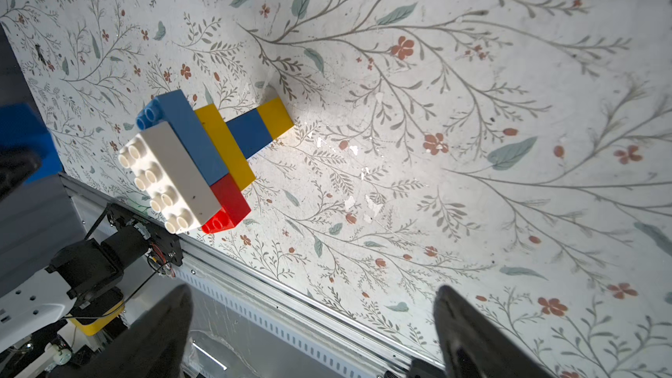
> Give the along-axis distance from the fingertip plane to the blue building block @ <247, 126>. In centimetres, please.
14.1 cm.
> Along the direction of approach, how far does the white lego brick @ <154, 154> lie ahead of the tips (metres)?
0.074 m.
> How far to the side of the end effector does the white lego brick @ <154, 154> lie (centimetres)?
9.6 cm to the left.
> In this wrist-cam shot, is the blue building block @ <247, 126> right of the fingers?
No.
